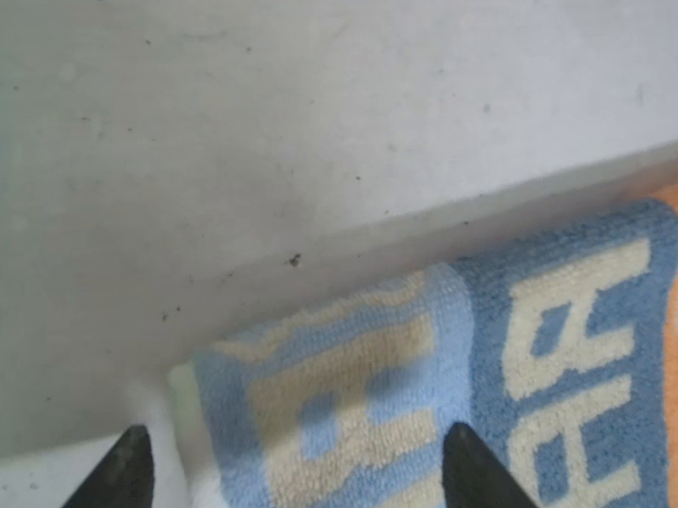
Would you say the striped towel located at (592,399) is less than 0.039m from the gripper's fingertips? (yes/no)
No
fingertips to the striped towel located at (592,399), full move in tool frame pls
Right: 0.081m, down: 0.020m, forward: 0.030m
